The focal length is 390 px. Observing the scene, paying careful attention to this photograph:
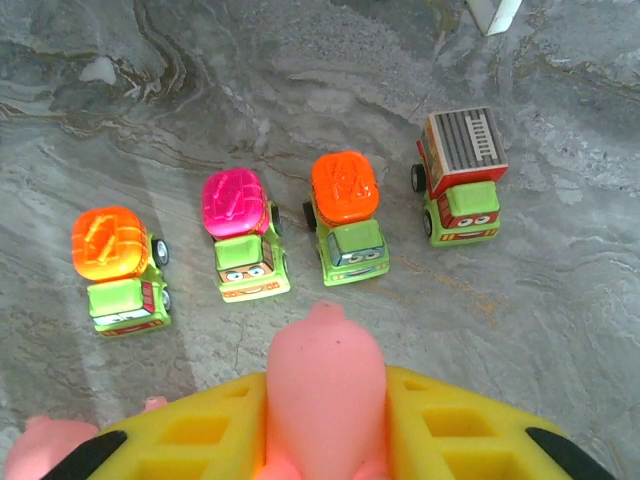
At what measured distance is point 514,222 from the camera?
18.1 cm

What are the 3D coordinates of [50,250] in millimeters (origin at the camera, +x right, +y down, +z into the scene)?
(-132, 5, 189)

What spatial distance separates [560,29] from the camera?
0.212 m

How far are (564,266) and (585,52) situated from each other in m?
0.122

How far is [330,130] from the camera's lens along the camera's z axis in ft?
0.658

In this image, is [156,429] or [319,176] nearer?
[156,429]

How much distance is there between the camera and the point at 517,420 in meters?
0.065

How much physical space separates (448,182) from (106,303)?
0.142 meters

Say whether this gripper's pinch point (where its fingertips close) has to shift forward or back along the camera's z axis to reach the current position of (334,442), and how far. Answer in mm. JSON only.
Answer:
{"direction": "back", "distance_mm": 23}

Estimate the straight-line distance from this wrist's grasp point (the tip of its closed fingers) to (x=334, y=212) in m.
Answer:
0.075

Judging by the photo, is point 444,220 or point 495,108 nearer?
point 444,220

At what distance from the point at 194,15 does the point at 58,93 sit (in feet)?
0.293

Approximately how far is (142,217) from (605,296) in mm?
216

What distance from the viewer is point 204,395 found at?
78mm

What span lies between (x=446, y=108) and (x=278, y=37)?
10.3 centimetres

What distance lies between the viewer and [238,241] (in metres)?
0.152

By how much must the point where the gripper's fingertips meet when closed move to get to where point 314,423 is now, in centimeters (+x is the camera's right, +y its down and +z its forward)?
(-0.2, -0.2, -2.2)

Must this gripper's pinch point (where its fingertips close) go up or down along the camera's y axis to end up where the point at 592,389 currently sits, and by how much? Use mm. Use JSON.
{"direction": "down", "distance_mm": 25}

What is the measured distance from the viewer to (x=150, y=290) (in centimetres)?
16.1

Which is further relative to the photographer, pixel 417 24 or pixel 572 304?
pixel 417 24

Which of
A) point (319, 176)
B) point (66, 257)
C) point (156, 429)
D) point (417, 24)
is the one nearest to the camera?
point (156, 429)

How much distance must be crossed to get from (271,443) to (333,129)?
159 millimetres

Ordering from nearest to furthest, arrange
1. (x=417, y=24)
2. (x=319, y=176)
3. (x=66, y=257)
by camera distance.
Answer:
(x=319, y=176)
(x=66, y=257)
(x=417, y=24)

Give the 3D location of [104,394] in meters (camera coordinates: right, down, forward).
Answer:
(-0.094, 0.067, 0.167)

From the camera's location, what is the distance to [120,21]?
0.231m

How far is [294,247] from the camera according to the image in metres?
0.183

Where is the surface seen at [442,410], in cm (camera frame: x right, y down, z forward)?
(2.2, 3.1, 7.0)
